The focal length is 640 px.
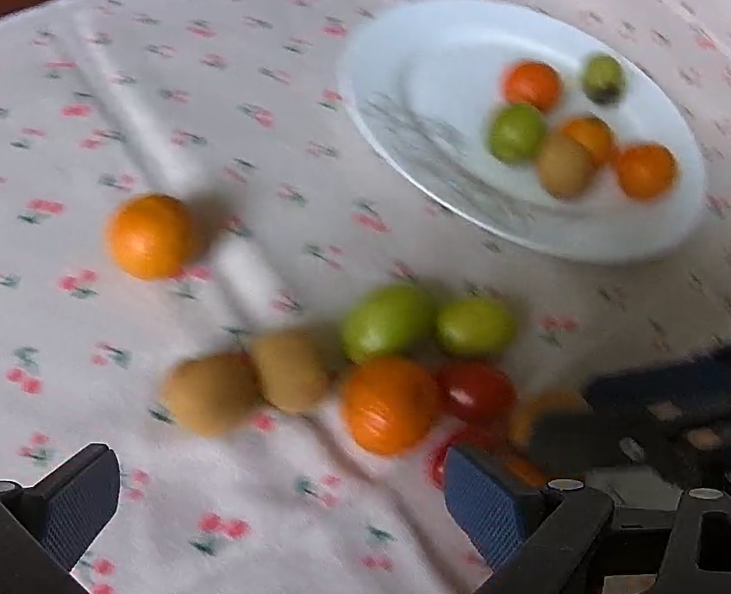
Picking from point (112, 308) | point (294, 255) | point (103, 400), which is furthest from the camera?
point (294, 255)

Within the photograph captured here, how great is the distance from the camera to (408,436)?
0.651 ft

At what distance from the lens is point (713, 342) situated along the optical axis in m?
0.266

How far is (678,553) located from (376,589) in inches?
5.18

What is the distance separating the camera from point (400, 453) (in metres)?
0.203

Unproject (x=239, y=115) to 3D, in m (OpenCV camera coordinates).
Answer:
(-0.059, -0.087, 0.295)

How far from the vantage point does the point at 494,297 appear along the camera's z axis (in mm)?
260

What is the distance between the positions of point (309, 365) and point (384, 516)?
56mm

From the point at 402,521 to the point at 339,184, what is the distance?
148 mm

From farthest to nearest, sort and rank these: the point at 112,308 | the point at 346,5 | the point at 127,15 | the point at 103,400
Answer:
the point at 346,5 > the point at 127,15 > the point at 112,308 > the point at 103,400

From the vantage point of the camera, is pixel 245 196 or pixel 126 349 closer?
pixel 126 349

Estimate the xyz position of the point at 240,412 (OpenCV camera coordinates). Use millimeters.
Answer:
(-39, 36, 197)

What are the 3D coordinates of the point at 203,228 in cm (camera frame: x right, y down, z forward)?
(-6.5, -2.8, 25.4)

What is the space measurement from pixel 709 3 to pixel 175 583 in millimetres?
431

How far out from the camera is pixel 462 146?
0.995 feet

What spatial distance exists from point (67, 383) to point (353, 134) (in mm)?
175

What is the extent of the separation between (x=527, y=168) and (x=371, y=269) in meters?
0.103

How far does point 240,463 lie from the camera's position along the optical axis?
0.669ft

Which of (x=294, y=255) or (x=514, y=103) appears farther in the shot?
(x=514, y=103)

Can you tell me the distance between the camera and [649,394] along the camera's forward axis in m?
0.207

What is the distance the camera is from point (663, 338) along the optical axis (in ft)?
0.861

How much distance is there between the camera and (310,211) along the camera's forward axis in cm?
26.9

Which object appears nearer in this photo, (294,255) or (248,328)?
(248,328)
